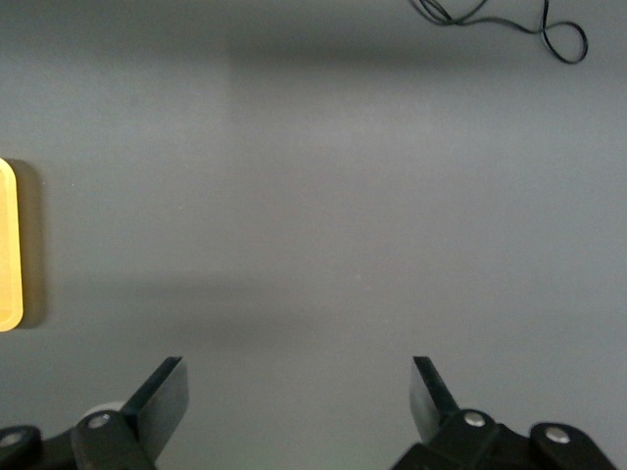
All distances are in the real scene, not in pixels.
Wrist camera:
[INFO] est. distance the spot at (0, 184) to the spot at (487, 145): 728 millimeters
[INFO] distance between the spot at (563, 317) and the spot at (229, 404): 565 millimeters
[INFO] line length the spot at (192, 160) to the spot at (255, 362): 334 millimeters
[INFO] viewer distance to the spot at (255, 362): 614 millimeters
